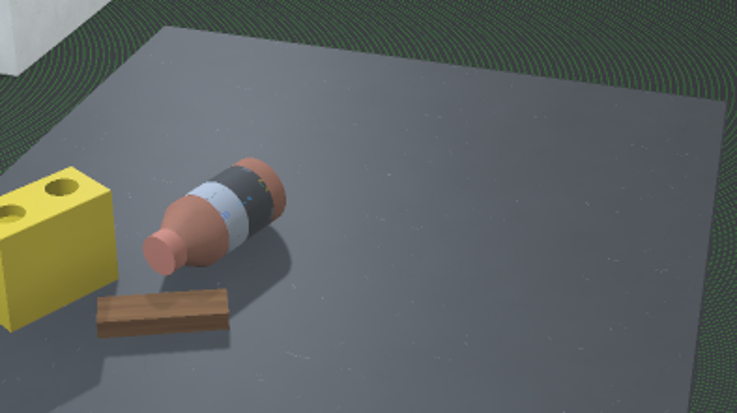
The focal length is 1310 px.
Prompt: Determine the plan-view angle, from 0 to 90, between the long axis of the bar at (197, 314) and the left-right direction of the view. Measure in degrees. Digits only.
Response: 9

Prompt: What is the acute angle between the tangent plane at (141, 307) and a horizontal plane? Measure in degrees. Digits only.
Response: 0

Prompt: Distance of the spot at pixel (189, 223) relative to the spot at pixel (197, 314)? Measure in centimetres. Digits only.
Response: 7.2

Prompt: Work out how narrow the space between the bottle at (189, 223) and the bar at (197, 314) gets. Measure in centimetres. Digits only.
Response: 1.8

